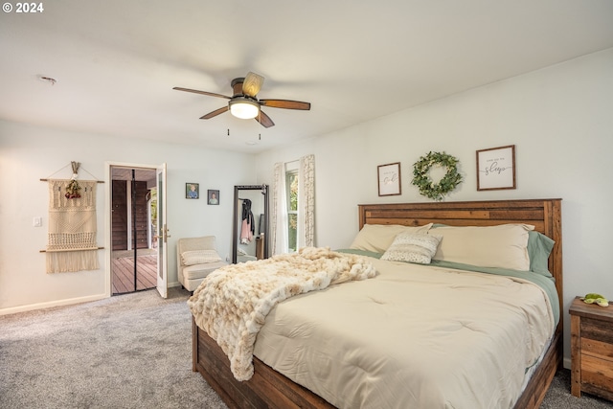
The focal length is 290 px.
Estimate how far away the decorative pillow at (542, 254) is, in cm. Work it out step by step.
Edges: (541, 233), (539, 274)
Real span ~ 33.4 cm
Span in the image = sqrt((541 - 539)**2 + (274 - 233)**2) = 41 px
Depth = focal length * real span / span in the image = 290 * 33.4 / 41 = 236.2 cm
